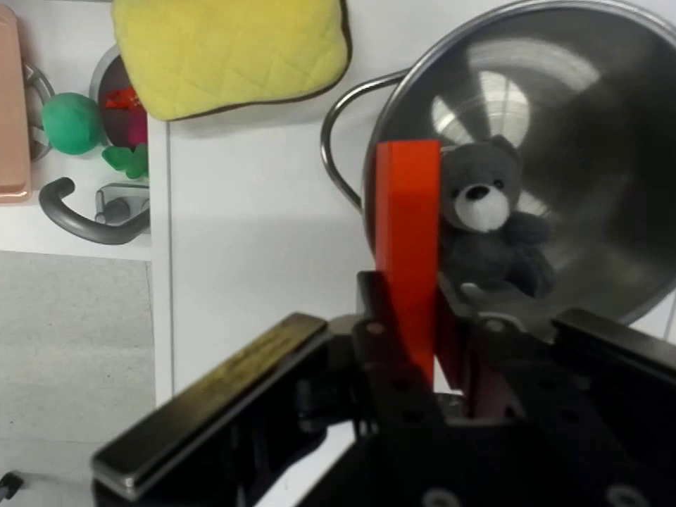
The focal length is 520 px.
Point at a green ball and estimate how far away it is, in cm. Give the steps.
Location: (70, 115)
Edges: (64, 93), (80, 154)
Size in pixels = √((80 - 64)² + (154 - 93)²) = 63 px
Real size ≈ 6.6 cm
Distance from the camera = focal length · real size / size in pixels = 520 · 6.6 / 63 = 54.5 cm
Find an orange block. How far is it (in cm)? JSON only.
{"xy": [408, 159], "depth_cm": 15.1}
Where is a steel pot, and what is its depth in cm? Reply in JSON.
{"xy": [574, 76], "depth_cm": 19.1}
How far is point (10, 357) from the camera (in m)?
1.224
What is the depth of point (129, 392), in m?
1.233
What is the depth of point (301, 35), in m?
0.177
